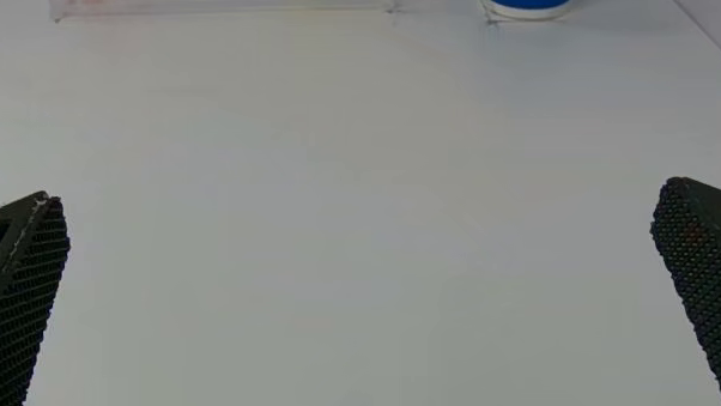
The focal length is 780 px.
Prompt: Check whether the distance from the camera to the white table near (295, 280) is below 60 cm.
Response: yes

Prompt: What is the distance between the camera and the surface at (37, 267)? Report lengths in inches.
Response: 4.3 in

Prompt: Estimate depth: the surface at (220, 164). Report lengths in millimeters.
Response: 382 mm

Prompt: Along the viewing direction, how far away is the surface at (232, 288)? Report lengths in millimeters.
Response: 309 mm

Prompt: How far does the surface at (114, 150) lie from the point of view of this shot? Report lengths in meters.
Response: 0.390 m

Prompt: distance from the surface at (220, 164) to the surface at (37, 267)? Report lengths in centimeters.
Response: 27.5 cm

